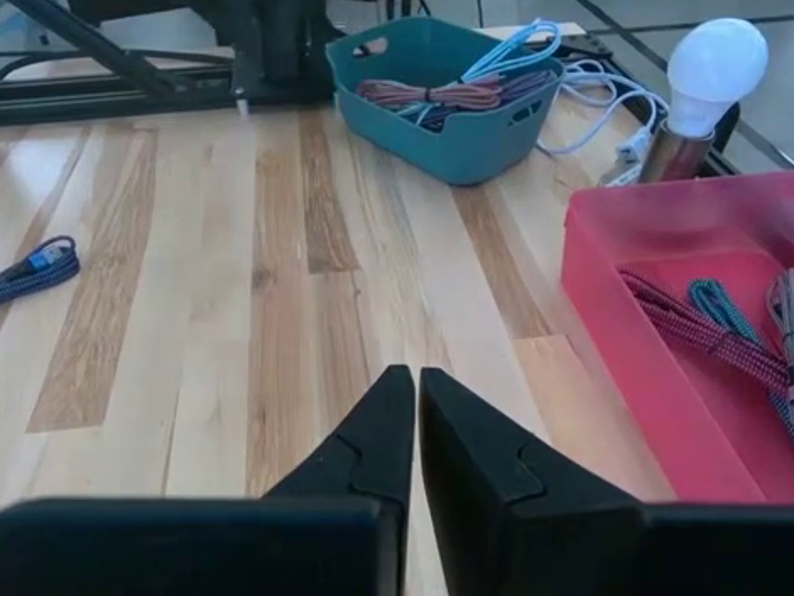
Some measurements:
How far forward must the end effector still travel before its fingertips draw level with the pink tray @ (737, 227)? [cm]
31.1 cm

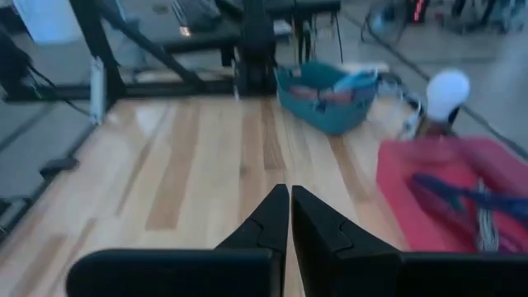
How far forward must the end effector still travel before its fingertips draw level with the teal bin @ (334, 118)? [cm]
41.1 cm

